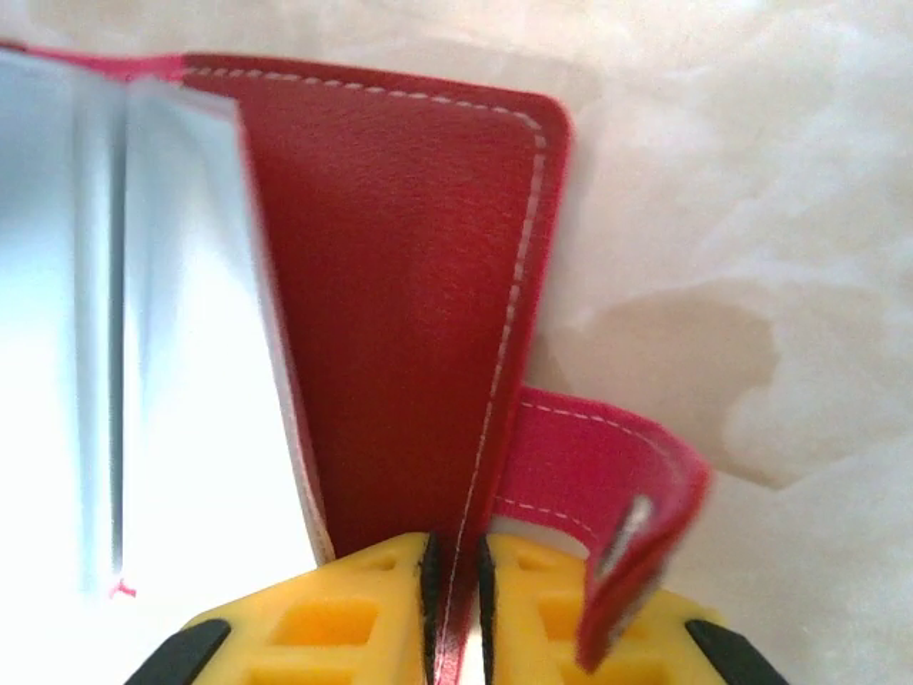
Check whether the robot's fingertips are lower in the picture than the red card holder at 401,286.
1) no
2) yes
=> 2
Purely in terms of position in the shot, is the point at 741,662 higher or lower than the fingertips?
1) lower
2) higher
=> 1
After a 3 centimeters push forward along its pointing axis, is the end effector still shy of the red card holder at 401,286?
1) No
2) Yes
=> 1
